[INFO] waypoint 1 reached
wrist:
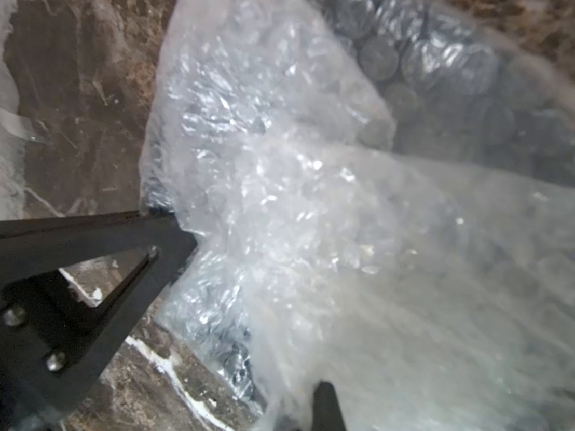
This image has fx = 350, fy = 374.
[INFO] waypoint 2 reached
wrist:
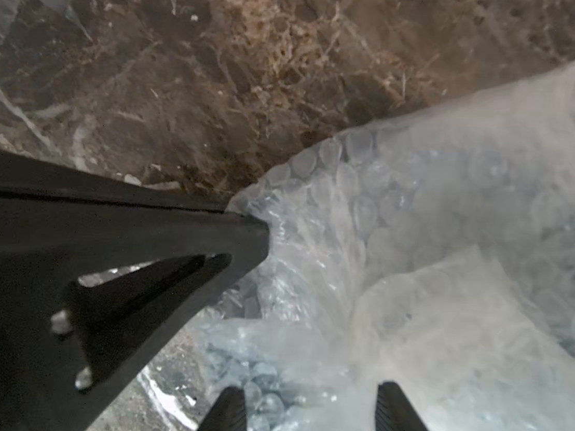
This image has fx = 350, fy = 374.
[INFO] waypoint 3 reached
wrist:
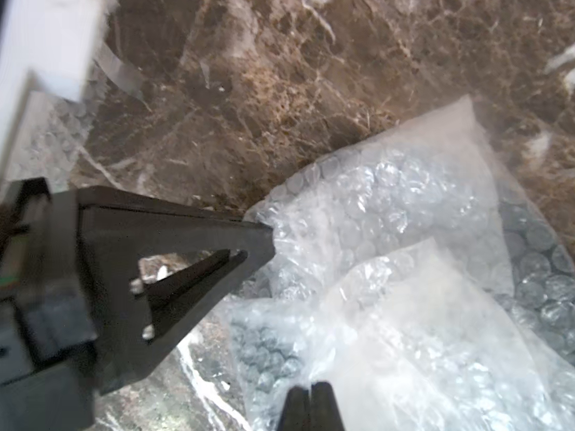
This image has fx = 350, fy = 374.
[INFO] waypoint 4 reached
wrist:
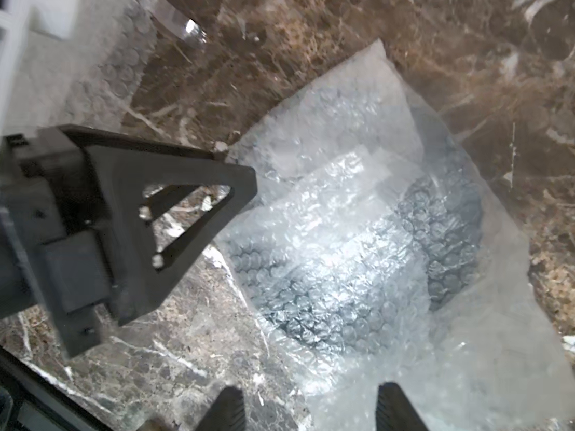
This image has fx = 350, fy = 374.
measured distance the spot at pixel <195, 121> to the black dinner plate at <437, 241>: 17.6 cm.
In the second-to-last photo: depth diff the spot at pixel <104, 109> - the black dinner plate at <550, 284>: 10.0 cm.
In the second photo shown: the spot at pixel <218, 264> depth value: 12.1 cm.
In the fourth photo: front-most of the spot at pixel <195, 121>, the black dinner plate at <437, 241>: The black dinner plate at <437, 241>.
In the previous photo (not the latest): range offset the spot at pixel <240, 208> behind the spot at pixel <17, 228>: 7.0 cm.
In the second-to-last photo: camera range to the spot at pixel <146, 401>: 23.5 cm.
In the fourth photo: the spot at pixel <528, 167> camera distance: 19.0 cm.
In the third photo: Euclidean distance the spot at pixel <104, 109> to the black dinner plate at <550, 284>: 25.2 cm.
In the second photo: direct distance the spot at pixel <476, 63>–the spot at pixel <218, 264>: 10.5 cm.
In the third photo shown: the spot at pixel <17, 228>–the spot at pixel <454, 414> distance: 17.1 cm.
